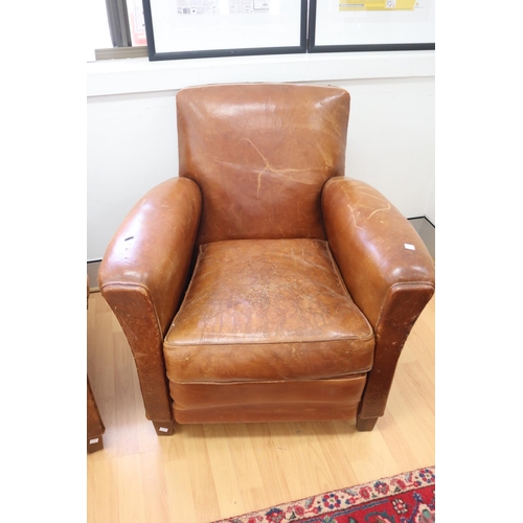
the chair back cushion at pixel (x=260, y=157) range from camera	227.0 cm.
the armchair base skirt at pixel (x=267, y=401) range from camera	200.8 cm.
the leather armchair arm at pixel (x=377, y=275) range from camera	189.6 cm.
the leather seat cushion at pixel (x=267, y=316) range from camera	193.8 cm.
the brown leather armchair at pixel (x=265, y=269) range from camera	212.4 cm.
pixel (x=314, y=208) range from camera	233.2 cm.
